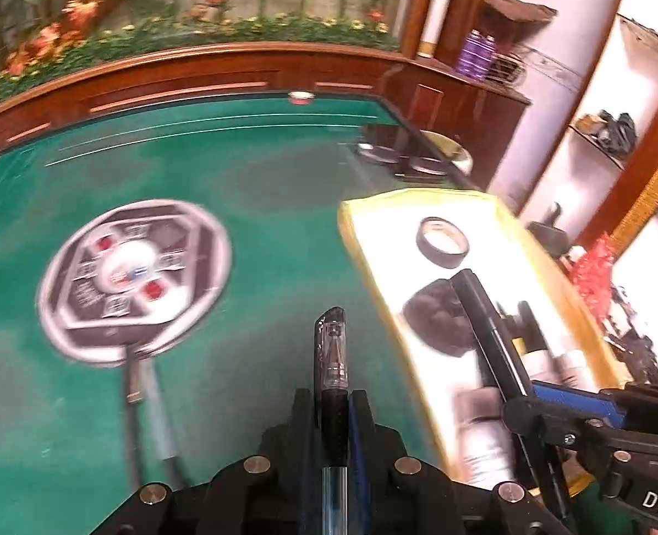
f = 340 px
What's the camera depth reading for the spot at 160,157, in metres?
about 0.396 m
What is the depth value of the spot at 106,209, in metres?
about 0.318 m
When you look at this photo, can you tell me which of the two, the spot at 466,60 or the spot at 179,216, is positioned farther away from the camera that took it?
the spot at 466,60
